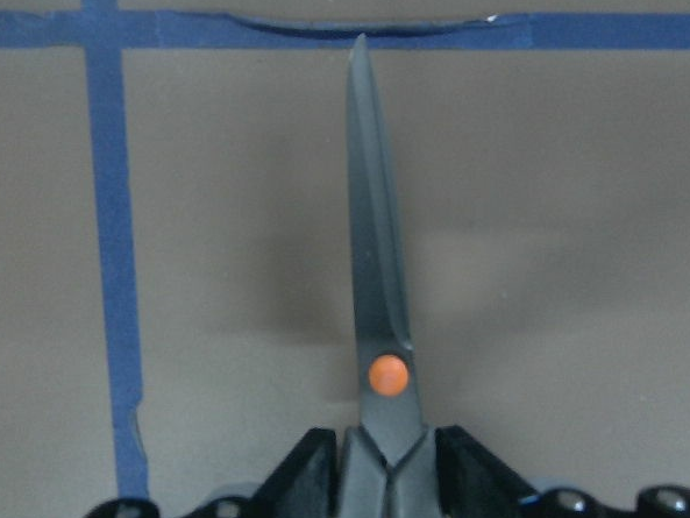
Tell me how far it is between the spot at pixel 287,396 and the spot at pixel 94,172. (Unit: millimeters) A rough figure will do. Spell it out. Eighty-eight millimetres
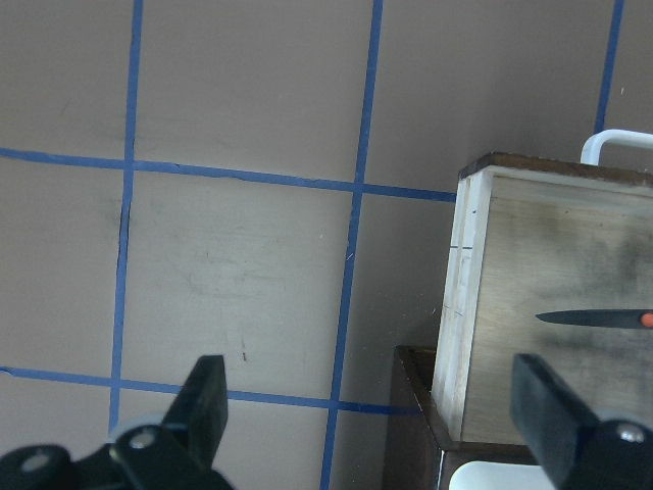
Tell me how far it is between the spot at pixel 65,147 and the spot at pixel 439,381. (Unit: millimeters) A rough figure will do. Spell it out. Four hundred thirty-four millimetres
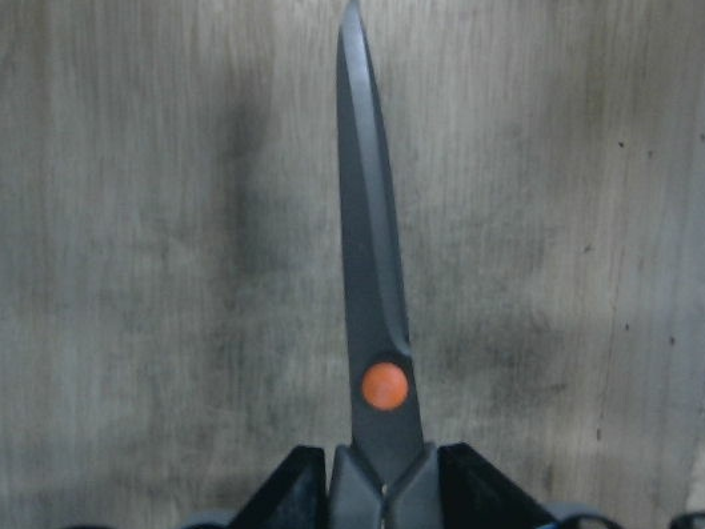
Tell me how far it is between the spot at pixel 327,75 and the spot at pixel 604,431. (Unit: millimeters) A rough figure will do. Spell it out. One hundred thirty-four millimetres
